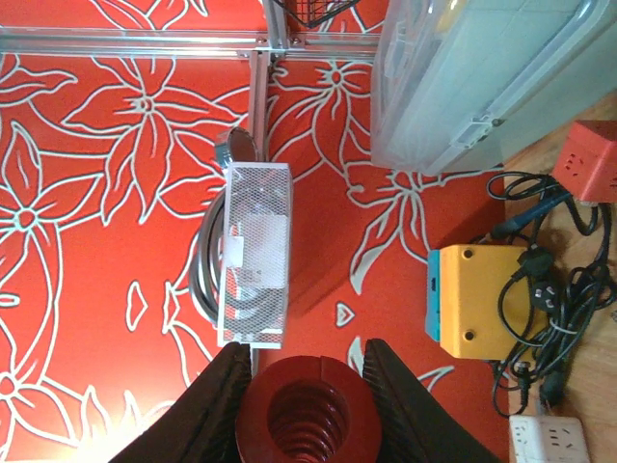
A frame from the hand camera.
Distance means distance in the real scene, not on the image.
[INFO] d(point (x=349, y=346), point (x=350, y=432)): 0.599 meters
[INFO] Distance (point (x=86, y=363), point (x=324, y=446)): 0.707 meters
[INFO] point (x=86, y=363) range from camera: 0.653 meters
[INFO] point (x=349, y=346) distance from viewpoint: 0.646 meters
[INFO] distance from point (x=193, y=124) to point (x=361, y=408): 0.697 meters
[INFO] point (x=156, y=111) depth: 0.700 meters
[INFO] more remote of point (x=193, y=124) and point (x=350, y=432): point (x=193, y=124)
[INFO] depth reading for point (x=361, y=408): 0.076 meters
